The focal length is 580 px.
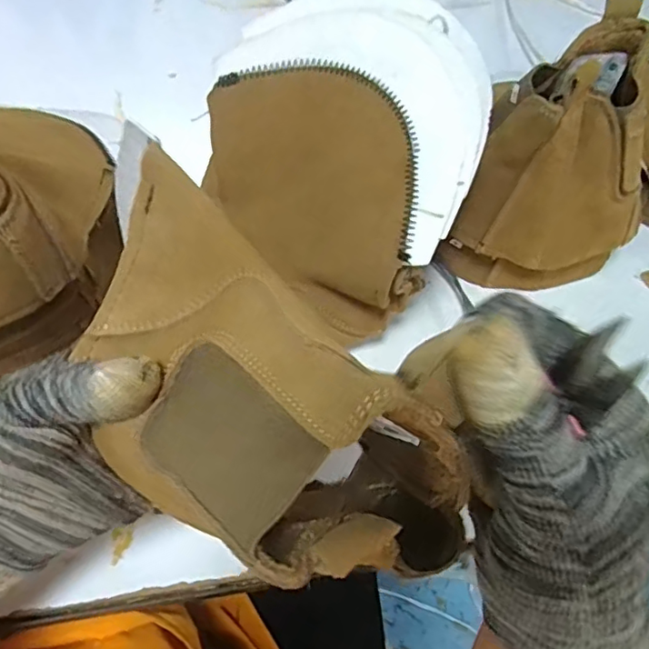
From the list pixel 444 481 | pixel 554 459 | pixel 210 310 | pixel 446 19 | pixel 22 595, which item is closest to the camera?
pixel 554 459

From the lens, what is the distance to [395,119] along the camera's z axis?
1.191ft

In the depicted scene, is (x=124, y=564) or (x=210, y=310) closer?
(x=210, y=310)

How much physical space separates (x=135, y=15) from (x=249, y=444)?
63.4 centimetres

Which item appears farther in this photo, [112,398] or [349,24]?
[349,24]

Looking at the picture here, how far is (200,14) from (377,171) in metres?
0.42

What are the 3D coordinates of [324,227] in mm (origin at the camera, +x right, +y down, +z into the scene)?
(0, -61, 372)

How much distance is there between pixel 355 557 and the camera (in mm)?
172

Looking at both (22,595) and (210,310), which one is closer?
(210,310)

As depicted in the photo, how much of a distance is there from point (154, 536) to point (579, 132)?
1.194 ft

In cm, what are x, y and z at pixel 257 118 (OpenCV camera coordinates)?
(-4.3, -13.3, 38.6)

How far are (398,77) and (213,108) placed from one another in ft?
0.41

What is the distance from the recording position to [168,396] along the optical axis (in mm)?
215

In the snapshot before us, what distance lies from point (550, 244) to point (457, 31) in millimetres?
157

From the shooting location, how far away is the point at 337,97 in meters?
0.37

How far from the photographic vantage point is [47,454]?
0.755ft

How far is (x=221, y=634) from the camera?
0.49 m

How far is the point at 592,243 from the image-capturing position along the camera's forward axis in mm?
420

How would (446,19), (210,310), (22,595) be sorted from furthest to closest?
(446,19) → (22,595) → (210,310)

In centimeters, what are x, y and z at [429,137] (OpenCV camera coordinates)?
(6.3, -11.1, 35.5)

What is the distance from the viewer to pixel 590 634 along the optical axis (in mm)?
171

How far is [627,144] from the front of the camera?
0.36m

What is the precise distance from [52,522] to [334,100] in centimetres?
28.6
